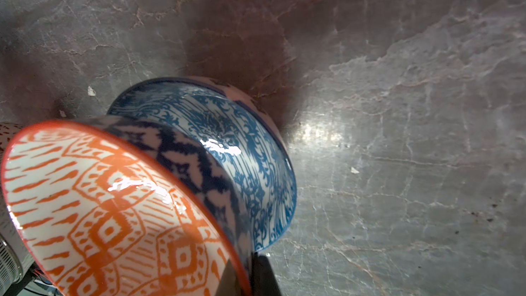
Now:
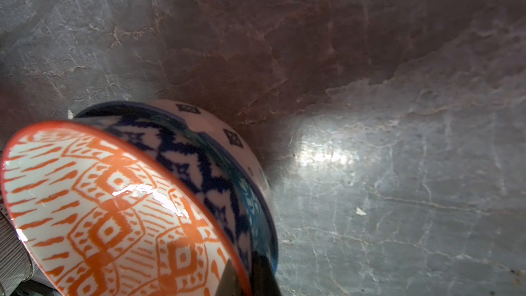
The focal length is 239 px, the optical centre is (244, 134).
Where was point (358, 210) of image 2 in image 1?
[353, 169]
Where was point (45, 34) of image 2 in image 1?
[67, 14]
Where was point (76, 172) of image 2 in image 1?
moved
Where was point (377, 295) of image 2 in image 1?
[365, 240]
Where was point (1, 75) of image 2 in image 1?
[20, 53]
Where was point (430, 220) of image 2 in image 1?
[411, 175]
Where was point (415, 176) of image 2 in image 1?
[400, 139]
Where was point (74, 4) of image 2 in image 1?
out of view
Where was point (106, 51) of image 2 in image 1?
[128, 30]
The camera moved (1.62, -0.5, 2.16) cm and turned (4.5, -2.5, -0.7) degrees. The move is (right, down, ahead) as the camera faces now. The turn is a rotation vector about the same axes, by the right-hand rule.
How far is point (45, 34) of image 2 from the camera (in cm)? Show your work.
Match in image 1: (67, 14)
Lens distortion: small, but non-square pixels can throw off triangulation
Estimated depth ≈ 16.3 cm
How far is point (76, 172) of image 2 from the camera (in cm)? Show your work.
Match in image 1: it moved, so can't triangulate
Estimated depth ≈ 12.1 cm
